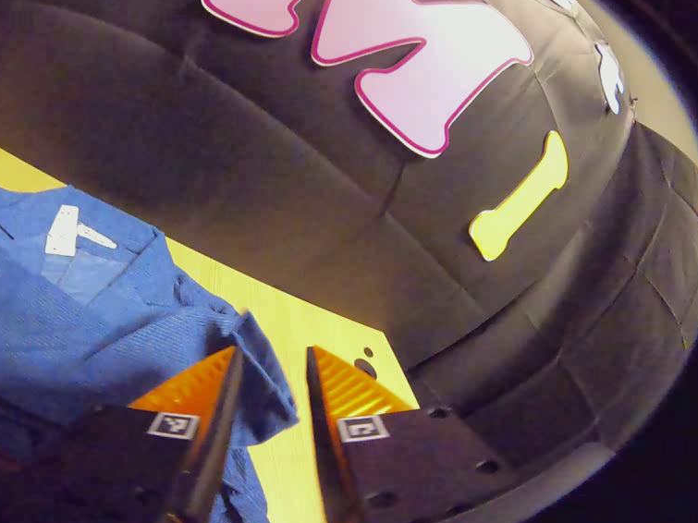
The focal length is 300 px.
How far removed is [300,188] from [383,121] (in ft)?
0.42

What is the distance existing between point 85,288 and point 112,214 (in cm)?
12.6

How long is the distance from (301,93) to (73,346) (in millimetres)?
316

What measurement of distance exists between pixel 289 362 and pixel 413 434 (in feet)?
1.01

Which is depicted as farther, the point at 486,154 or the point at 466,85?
the point at 486,154

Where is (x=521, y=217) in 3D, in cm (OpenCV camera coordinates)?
(31.4, -8.0, 45.6)

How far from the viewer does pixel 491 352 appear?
77.8 cm

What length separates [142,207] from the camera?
0.28 metres

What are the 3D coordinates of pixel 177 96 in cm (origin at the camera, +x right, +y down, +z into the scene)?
(-16.0, -19.0, 21.4)

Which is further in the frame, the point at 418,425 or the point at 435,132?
the point at 435,132

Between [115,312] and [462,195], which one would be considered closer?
[115,312]

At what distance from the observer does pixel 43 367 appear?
0.09 m

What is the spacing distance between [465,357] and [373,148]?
73.7 cm

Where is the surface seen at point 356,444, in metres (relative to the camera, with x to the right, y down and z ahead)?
(0.006, 0.054, 0.064)

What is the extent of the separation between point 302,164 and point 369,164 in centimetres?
7.7

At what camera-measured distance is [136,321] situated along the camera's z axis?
20.3 cm

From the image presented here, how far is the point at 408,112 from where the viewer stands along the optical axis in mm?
282

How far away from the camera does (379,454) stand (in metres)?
0.06

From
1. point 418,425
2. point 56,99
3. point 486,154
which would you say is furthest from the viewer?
point 486,154

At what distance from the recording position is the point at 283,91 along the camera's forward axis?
23.5 cm

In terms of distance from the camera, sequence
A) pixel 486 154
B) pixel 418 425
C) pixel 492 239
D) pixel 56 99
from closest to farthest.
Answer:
pixel 418 425 < pixel 56 99 < pixel 486 154 < pixel 492 239

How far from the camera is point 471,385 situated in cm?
82.5

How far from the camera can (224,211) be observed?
31.4 centimetres
